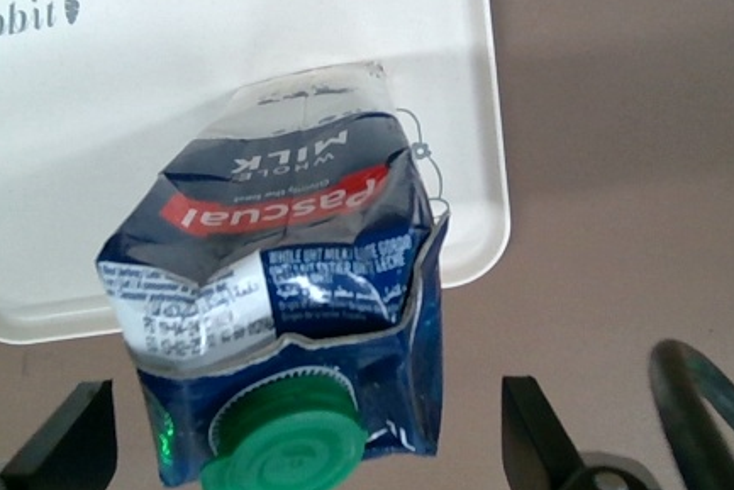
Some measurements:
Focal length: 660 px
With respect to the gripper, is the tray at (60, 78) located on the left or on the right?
Hmm, left.
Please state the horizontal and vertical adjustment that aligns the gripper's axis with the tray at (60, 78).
It's 129mm to the left and 76mm up in the gripper's frame.
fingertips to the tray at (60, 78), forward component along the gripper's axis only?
165mm more.
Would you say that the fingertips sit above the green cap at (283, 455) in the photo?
Yes.
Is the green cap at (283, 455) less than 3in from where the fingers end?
yes
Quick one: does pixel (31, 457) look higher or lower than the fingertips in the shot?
In the shot, pixel (31, 457) appears lower than the fingertips.
